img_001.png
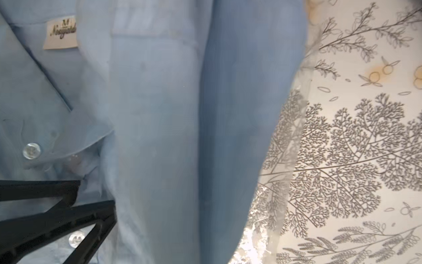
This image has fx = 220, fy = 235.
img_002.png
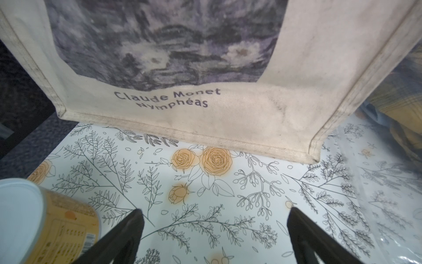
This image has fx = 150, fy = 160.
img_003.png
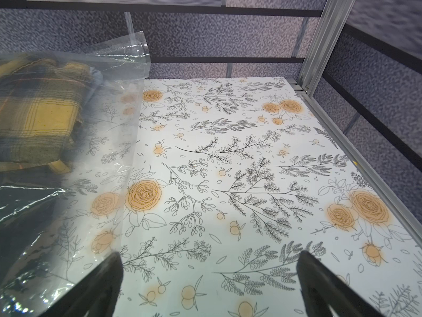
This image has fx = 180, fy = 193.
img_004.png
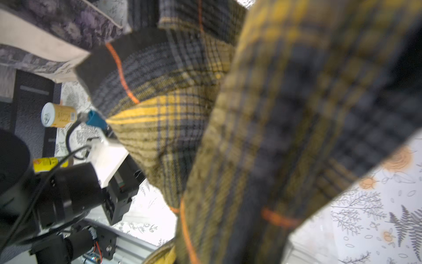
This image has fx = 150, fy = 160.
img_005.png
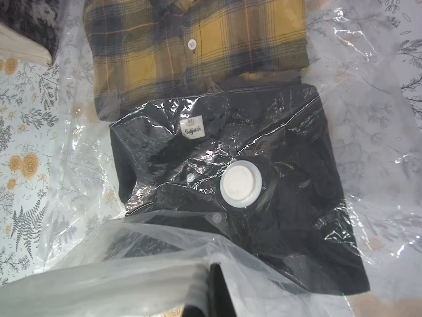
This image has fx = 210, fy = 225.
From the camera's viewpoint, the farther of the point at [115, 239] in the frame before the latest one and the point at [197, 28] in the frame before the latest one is the point at [115, 239] in the frame before the latest one.
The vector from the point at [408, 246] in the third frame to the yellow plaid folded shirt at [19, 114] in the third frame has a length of 440 millimetres.
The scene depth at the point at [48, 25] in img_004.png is 309 millimetres.
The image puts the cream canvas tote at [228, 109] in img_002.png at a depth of 150 millimetres.
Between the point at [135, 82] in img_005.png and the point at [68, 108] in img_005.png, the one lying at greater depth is the point at [68, 108] in img_005.png.
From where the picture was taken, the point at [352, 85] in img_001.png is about 181 millimetres away.
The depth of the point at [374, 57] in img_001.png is 179 millimetres.
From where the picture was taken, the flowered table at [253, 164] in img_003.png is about 242 millimetres away.
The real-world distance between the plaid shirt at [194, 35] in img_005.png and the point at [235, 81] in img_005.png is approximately 79 millimetres.
